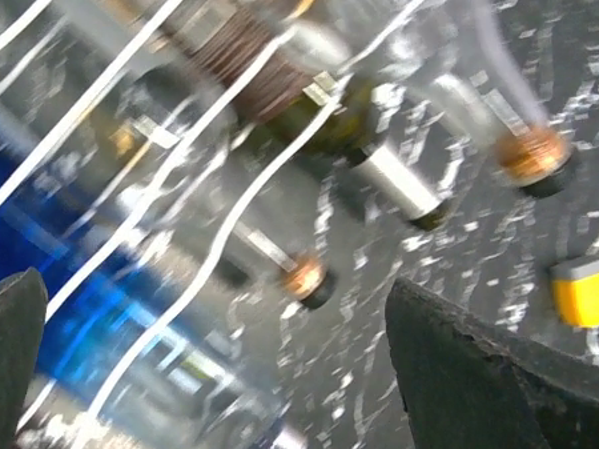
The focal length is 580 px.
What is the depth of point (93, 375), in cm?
27.5
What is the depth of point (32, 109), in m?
0.278
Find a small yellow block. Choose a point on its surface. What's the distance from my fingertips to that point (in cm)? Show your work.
Where the fingertips would meet: pixel (210, 282), depth ≈ 14.9 cm
Small yellow block: pixel (585, 284), depth ≈ 45.1 cm
Forward = object depth - fingertip depth = 45.1 - 14.9 = 30.2 cm
Right of the fingertips ≈ 29.1 cm
Down from the fingertips ≈ 3.8 cm
Straight-line distance = √(forward² + right² + down²) = √(30.2² + 29.1² + 3.8²) = 42.1 cm
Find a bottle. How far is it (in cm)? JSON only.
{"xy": [193, 401], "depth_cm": 28.9}
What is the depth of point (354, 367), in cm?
40.1
